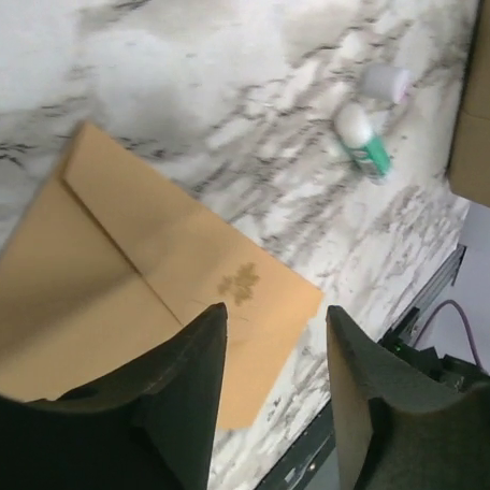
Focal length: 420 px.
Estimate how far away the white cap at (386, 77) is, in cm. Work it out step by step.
True span ~ 1.9 cm
Edges: (381, 99), (390, 65)
Span in the image = sqrt((390 - 381)**2 + (99 - 65)**2) = 35 px
Distance = focal length * true span / span in the image = 420 * 1.9 / 35 = 22.8 cm
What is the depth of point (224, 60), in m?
0.16
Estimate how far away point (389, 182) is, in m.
0.35
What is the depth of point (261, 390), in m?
0.30
